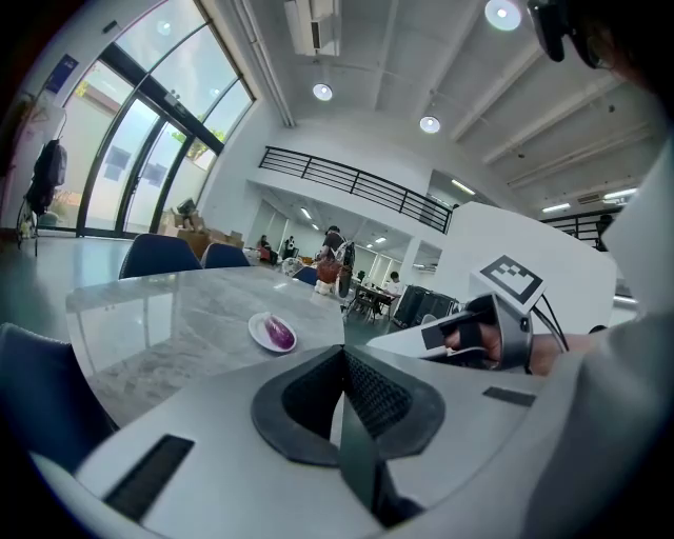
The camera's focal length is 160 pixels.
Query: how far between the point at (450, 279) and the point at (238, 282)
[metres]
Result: I'd say 4.251 metres.
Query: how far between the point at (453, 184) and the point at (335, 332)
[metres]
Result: I'd say 6.427 metres.
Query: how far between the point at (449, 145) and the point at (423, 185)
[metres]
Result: I'd say 1.893 metres.
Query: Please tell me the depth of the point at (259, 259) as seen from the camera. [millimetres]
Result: Depth: 5478 millimetres.
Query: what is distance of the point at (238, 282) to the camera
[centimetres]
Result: Depth: 67.8 centimetres.
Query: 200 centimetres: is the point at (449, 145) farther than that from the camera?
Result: Yes.
